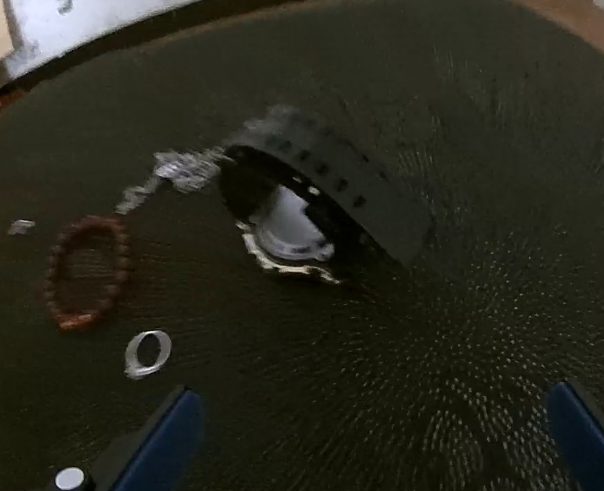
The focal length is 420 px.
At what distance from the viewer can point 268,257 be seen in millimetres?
164

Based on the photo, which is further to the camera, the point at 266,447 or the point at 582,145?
the point at 582,145

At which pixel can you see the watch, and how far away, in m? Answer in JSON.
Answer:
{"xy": [307, 205], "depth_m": 0.130}

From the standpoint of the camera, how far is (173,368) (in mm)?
160

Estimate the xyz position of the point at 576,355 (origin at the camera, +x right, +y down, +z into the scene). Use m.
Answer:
(0.100, 0.041, 0.128)

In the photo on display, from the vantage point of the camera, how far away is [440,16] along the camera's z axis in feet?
0.935

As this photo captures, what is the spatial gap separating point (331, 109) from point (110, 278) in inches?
5.85

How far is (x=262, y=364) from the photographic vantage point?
0.506 ft

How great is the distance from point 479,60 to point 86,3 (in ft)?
5.153

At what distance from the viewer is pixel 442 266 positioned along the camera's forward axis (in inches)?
6.38

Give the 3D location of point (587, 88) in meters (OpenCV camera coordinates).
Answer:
(0.178, -0.106, 0.212)

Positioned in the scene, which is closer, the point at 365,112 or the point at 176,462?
the point at 176,462

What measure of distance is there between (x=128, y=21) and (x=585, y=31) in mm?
1600

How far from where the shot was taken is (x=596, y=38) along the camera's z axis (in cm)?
99.5

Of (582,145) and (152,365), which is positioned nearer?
(152,365)

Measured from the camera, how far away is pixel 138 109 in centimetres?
27.8

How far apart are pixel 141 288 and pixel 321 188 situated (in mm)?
111

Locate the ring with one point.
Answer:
(147,353)

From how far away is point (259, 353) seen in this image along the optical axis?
157 mm
